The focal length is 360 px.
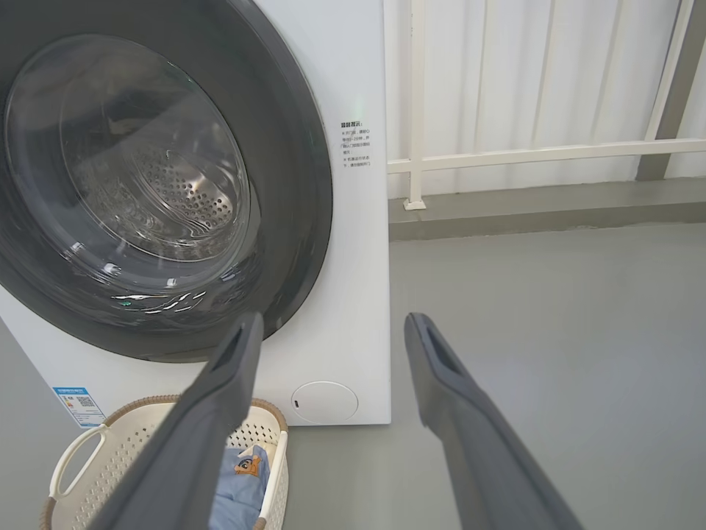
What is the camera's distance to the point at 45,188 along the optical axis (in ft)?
1.367

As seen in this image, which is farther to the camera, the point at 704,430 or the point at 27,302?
the point at 704,430

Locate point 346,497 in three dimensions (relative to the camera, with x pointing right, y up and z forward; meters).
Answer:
(-0.009, -0.328, 0.514)

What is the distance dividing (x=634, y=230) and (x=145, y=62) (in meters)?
1.327

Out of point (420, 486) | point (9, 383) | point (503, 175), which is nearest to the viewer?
point (420, 486)

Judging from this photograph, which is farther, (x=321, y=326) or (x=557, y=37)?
(x=557, y=37)

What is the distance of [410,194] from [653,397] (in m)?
0.834

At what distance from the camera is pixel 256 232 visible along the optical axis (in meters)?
0.435

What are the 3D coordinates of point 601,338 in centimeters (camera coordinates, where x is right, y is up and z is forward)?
(49.7, -14.9, 77.2)

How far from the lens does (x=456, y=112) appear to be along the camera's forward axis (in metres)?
1.180

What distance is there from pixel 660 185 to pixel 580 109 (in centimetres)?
41.0

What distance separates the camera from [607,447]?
0.565 m

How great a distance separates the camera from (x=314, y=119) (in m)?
0.324

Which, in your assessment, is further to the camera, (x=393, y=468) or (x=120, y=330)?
(x=393, y=468)

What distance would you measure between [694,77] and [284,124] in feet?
4.493

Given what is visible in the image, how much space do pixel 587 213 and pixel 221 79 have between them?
1201 millimetres

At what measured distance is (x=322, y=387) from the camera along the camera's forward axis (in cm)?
55.1

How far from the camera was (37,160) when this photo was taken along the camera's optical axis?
1.309 ft

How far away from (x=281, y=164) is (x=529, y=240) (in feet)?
3.340

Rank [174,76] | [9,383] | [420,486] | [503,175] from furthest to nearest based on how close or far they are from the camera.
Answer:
[503,175] > [9,383] > [420,486] > [174,76]

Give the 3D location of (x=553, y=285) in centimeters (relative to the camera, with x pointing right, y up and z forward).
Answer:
(49.4, -5.1, 95.2)

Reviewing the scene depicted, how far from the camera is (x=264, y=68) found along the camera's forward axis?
30.4 cm

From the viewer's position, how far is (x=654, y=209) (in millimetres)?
1165
